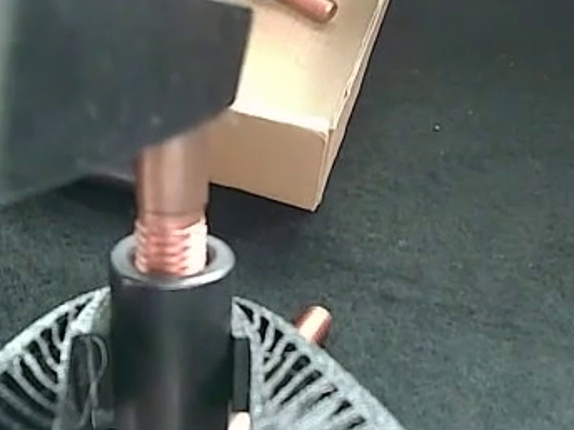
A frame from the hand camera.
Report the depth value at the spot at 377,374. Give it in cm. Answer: 24.5 cm.
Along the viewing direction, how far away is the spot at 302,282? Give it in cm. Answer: 26.3 cm.
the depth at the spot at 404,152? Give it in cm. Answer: 30.3 cm.
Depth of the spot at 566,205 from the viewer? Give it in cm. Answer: 29.3 cm.
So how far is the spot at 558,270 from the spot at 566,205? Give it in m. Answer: 0.031 m.
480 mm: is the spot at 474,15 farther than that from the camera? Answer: No.
